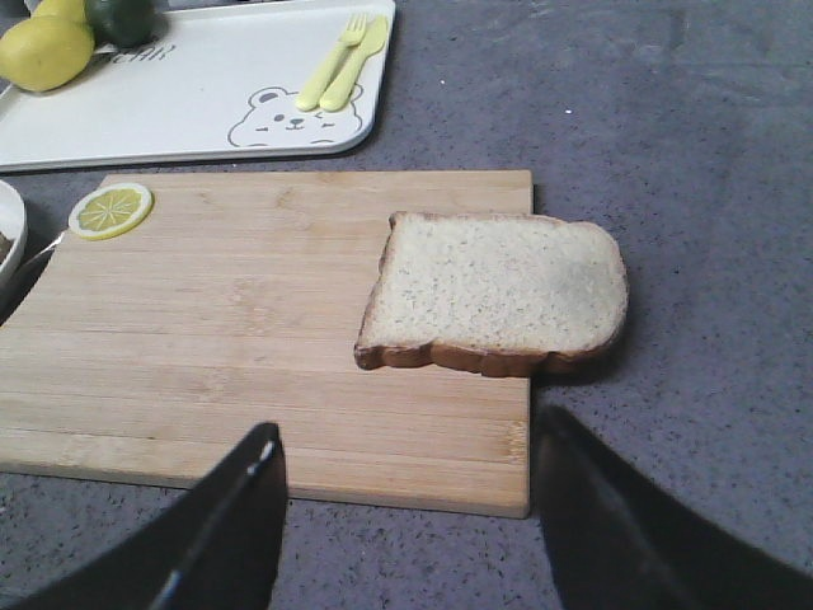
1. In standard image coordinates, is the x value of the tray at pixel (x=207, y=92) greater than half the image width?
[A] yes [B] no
B
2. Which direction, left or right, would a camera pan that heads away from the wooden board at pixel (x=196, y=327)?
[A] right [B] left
A
